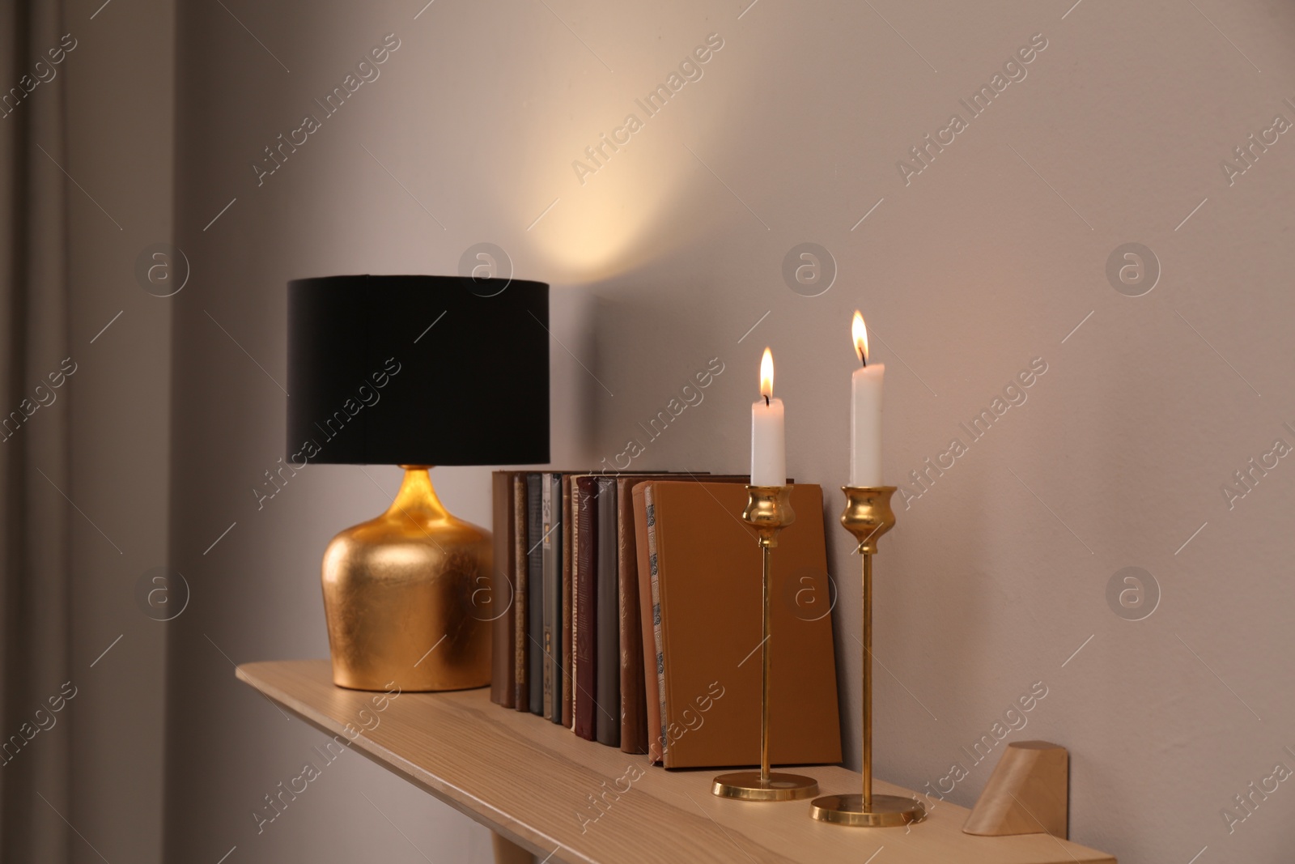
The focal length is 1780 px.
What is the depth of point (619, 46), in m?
1.822
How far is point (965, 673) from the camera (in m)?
1.321
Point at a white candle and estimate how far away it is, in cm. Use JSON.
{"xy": [865, 414], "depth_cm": 121.7}
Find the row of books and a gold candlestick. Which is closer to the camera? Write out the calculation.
Row of books: pixel (660, 617), depth: about 137.7 cm
Gold candlestick: pixel (867, 805), depth: about 122.2 cm
Comparison: 122.2 < 137.7
Closer to the camera: gold candlestick
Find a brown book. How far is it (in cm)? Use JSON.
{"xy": [729, 628], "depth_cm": 138.6}
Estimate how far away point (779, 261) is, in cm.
154.5
